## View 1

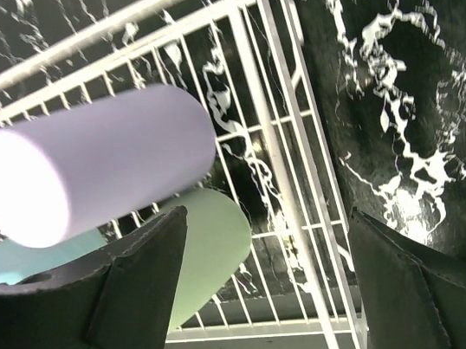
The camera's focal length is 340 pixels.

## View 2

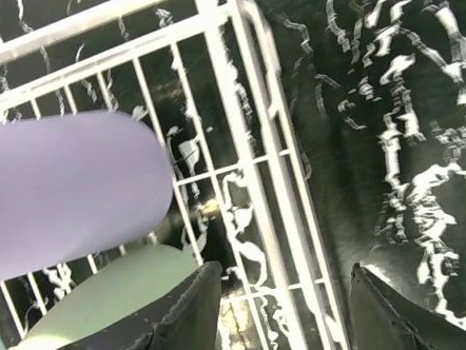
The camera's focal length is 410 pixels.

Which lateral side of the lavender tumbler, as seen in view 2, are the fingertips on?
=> right
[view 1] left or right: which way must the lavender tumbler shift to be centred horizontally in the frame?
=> right
